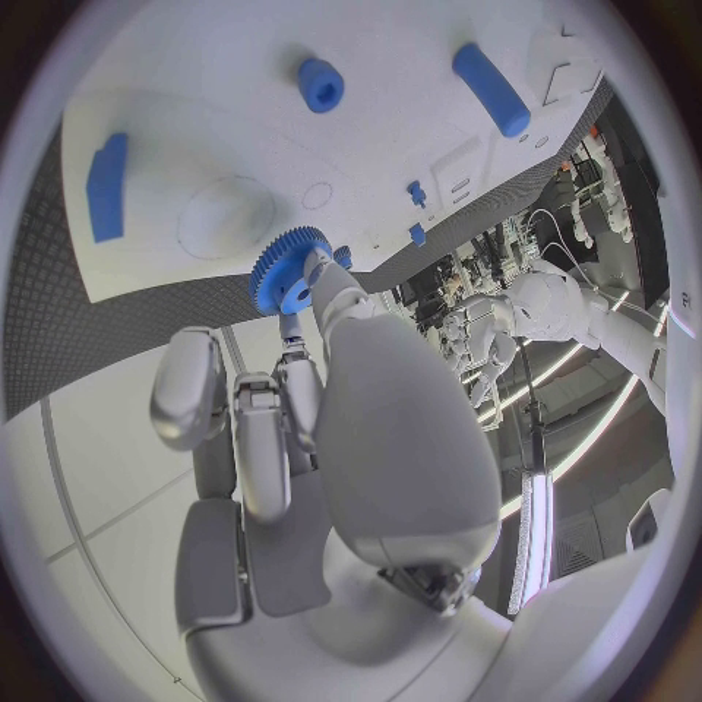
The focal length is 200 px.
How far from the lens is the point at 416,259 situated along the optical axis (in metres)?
0.488

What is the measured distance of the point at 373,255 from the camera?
308mm

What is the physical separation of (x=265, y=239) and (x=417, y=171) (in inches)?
5.47

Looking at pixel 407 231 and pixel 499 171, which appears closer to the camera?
pixel 499 171

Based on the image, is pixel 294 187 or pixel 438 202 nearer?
pixel 294 187

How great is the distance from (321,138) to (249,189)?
0.148ft

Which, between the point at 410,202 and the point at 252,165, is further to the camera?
the point at 410,202

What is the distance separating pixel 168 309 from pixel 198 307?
0.117 feet

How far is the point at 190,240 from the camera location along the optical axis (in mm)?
94

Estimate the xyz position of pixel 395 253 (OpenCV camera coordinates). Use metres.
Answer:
(0.099, -0.150, 0.358)

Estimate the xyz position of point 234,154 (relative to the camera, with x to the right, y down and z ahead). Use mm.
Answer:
(-50, -72, 66)

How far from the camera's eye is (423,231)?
0.854 feet

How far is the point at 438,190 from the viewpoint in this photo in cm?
18.0

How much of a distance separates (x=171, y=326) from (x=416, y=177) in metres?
0.280

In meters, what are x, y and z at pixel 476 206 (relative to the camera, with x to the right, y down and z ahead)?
(0.255, -0.224, 0.296)

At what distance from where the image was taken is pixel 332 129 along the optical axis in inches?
3.07

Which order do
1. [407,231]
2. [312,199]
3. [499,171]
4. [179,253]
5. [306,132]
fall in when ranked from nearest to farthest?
[306,132] → [179,253] → [312,199] → [499,171] → [407,231]

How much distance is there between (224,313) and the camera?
231 millimetres

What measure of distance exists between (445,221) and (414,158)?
0.795 feet

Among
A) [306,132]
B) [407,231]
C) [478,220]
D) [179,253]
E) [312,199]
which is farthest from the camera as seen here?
[478,220]

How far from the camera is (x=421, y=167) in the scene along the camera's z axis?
13.8 centimetres

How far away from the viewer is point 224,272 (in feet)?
0.499

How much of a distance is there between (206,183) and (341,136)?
73mm
